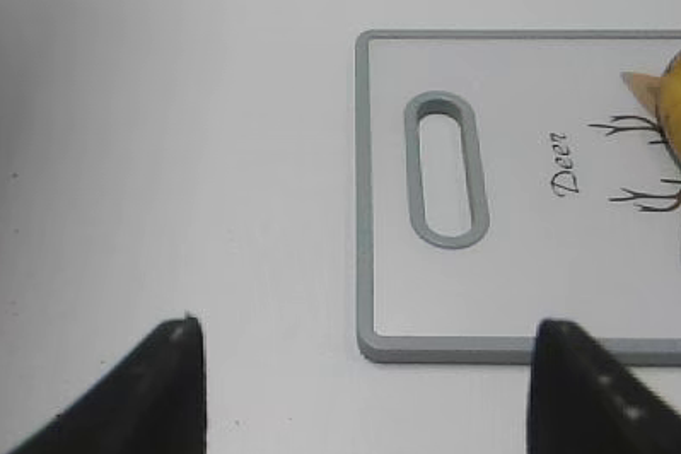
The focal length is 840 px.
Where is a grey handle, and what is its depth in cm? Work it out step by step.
Location: (427, 104)
Opposite edges: (407, 175), (480, 165)
Span in the image = √((480 − 407)² + (175 − 165)²) = 74 px
True span ≈ 4.1 cm
Depth = focal length × true span ÷ span in the image = 840 × 4.1 ÷ 74 = 46.5 cm
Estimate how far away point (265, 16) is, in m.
0.558
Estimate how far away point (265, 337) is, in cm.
39.7
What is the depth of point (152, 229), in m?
0.440
